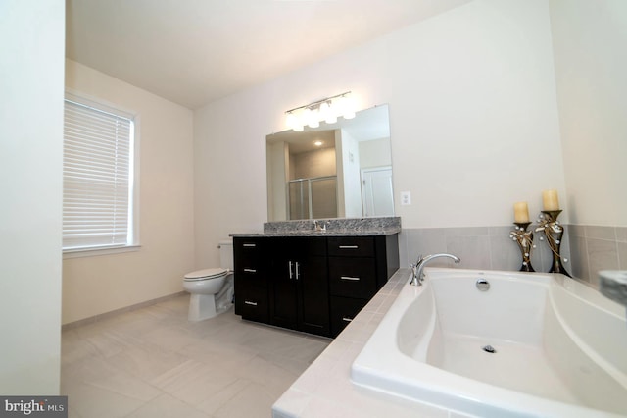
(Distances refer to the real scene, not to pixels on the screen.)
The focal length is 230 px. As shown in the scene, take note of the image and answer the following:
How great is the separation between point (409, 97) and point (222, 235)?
2.62 meters

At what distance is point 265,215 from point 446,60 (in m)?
2.24

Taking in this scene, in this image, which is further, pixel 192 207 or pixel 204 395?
pixel 192 207

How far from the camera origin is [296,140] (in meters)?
2.51

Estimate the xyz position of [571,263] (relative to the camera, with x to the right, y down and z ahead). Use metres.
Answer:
(1.70, 0.36, 1.49)

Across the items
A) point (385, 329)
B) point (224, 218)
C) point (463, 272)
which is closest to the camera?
point (385, 329)

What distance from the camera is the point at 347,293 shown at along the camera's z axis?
5.57 ft

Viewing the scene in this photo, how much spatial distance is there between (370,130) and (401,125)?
0.86 ft

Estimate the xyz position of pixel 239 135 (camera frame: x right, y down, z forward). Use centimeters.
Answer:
(-94, -93, 289)

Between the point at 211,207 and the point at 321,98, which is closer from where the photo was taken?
the point at 321,98

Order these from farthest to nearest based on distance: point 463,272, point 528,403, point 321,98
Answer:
point 321,98 > point 463,272 > point 528,403

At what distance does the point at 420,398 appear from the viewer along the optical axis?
0.54m

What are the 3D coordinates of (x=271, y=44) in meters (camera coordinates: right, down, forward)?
(-0.39, -1.54, 2.13)

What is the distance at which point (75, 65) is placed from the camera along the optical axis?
7.47ft

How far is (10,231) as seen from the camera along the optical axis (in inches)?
37.5

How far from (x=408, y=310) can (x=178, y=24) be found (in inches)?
105

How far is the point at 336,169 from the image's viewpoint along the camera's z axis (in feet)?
7.42

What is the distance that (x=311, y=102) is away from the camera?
243 cm

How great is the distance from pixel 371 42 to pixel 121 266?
11.4 feet

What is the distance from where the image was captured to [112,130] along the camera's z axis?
8.36 ft

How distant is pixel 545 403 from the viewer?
47 cm

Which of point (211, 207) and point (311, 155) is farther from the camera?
point (211, 207)

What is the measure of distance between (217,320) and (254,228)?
40.6 inches
